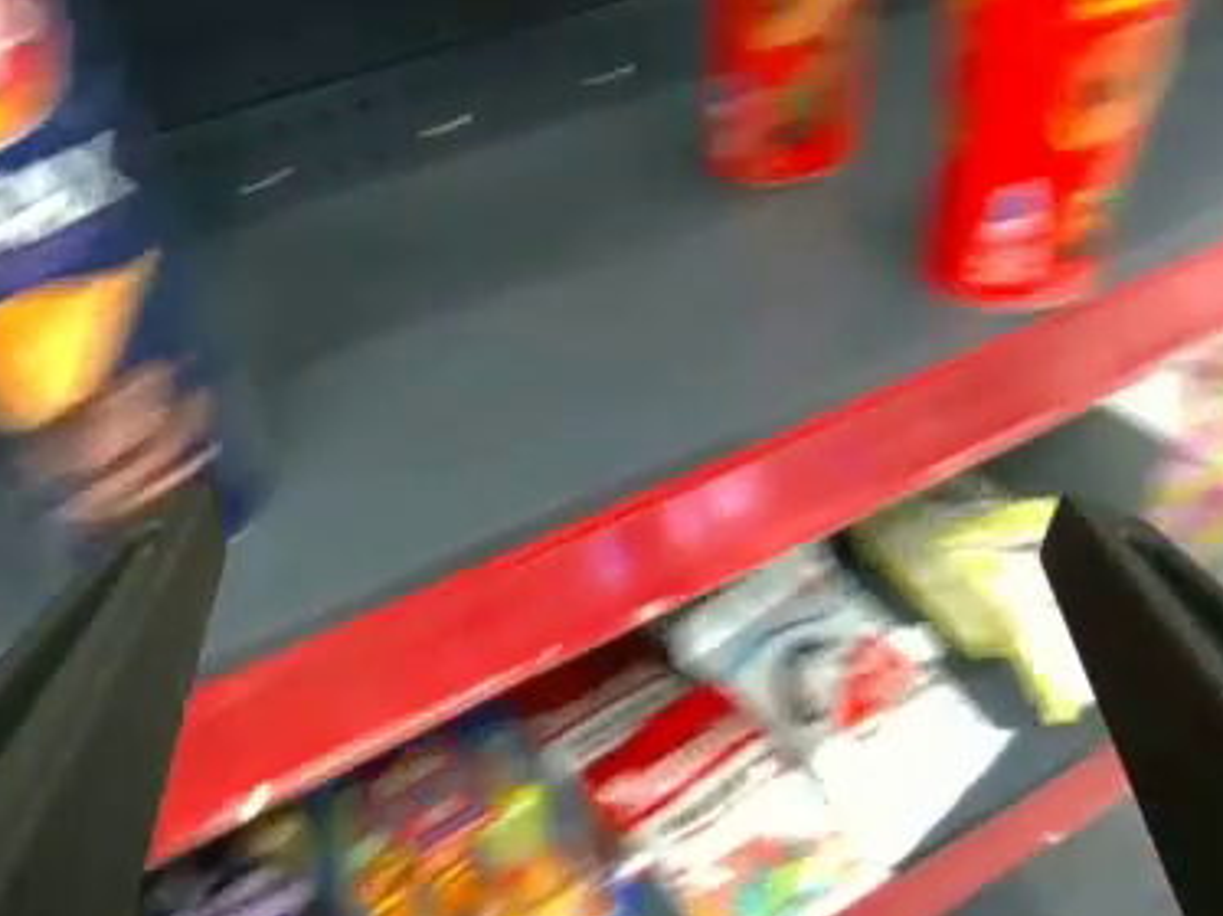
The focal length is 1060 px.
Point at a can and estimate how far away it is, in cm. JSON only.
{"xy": [1067, 31], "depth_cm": 34.4}
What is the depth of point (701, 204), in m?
0.495
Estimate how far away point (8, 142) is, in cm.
24.5
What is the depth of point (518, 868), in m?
0.681
